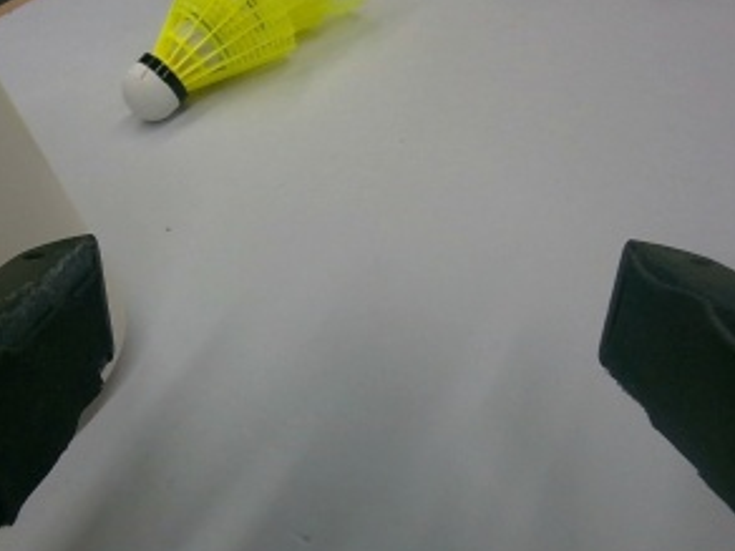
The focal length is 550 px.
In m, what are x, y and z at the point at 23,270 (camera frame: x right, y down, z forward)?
(-0.053, -0.001, 0.079)

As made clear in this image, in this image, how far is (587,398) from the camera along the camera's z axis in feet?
0.458

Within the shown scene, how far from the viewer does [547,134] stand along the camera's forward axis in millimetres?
214

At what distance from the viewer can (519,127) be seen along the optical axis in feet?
0.719

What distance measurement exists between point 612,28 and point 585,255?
148mm

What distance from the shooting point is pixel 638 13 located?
10.60 inches

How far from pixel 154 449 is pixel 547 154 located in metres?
0.165

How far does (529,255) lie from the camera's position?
0.570ft

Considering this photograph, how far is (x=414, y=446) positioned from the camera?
135 mm

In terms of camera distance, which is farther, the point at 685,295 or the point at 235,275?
the point at 235,275

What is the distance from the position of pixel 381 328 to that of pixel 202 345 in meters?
0.054

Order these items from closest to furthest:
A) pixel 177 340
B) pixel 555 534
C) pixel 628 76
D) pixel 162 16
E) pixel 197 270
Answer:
pixel 555 534, pixel 177 340, pixel 197 270, pixel 628 76, pixel 162 16

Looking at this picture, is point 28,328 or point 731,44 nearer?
point 28,328

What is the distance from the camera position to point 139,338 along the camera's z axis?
16.6cm

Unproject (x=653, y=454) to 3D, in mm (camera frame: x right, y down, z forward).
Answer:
(64, 41, 129)

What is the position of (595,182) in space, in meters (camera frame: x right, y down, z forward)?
(0.077, -0.032, 0.193)

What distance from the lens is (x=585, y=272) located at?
167 millimetres

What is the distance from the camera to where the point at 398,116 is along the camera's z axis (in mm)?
233

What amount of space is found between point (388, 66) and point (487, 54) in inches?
1.79

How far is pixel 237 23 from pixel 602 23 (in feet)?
0.561

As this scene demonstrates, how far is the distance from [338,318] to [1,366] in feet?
0.352

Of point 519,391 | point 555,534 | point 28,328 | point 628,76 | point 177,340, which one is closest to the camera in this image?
point 28,328

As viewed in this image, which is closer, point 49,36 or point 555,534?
point 555,534
